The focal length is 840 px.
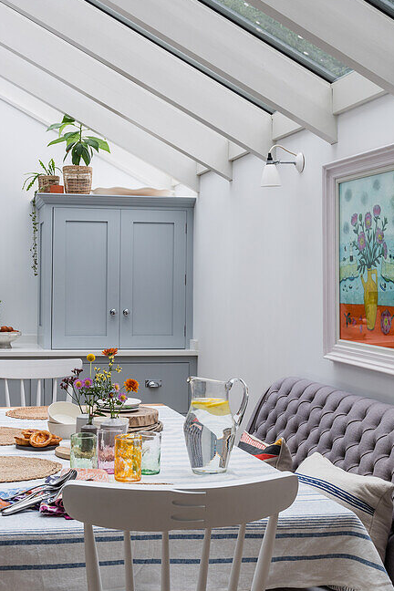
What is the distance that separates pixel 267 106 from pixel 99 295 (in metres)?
1.98

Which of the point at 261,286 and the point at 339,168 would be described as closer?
the point at 339,168

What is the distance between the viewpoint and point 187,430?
2.35 metres

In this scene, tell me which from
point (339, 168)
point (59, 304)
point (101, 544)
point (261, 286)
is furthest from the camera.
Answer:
point (59, 304)

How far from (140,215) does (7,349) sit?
1.26m

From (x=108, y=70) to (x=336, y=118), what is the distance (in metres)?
1.75

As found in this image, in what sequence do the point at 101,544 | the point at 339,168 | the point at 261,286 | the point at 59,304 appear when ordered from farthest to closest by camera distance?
the point at 59,304 → the point at 261,286 → the point at 339,168 → the point at 101,544

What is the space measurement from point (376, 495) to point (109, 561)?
2.94ft

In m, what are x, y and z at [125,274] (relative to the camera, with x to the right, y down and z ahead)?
(-0.48, -0.14, 5.61)

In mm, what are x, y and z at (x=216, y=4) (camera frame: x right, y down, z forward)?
(81, -1216, 3511)

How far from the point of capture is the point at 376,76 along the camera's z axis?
274 cm

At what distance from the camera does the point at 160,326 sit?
569 cm

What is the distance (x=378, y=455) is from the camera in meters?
2.67

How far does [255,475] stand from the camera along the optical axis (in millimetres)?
2411

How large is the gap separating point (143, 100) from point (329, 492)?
3.01 metres

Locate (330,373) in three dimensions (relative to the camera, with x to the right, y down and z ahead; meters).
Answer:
(0.55, 0.32, 3.46)

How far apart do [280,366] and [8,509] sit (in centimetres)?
225

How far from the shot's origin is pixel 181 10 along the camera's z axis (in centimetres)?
352

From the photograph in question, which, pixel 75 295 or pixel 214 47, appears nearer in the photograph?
pixel 214 47

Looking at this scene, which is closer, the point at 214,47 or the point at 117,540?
the point at 117,540

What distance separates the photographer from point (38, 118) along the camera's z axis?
6071 millimetres

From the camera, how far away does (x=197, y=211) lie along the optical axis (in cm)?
561

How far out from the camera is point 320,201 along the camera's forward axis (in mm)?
3581
